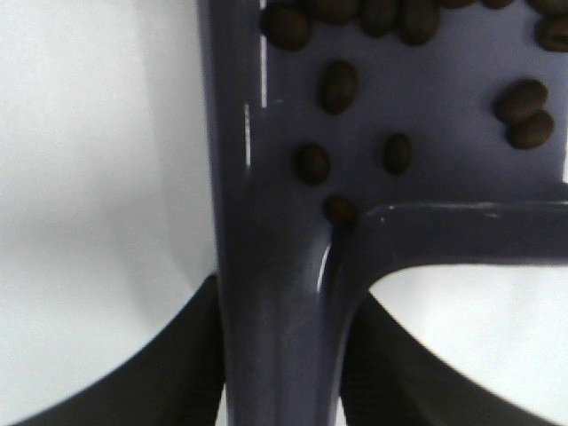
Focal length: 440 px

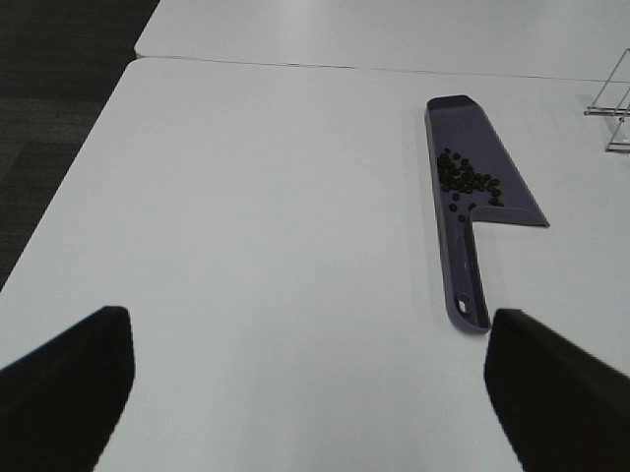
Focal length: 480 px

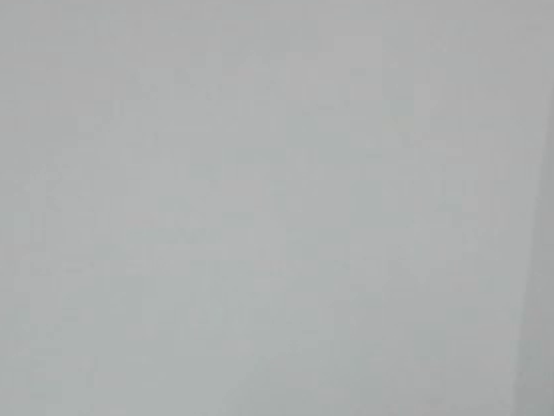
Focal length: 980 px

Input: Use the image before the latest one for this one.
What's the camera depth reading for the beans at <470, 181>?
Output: I'd estimate 20.4 inches.
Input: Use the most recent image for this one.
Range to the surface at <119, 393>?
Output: 16.6 inches.
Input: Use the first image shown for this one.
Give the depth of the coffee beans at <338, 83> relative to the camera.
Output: It's roughly 3.9 inches from the lens.
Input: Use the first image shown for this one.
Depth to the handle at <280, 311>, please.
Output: About 5.0 inches from the camera.
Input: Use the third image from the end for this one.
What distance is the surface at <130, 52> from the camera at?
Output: 4.1 inches from the camera.
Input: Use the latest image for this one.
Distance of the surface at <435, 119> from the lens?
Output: I'd say 20.8 inches.
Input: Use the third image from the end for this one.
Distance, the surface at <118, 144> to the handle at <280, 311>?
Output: About 2.5 inches, straight-line.
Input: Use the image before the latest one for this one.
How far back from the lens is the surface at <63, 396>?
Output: 3.5 inches or so.
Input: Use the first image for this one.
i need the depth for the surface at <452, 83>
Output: Somewhere near 4.1 inches.
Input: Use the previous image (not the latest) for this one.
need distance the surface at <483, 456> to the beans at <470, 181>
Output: Approximately 10.7 inches.
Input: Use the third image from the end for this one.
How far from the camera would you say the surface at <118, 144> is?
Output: The surface at <118, 144> sits about 4.5 inches away.
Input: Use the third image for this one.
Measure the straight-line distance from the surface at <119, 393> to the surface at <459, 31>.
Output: approx 11.6 inches
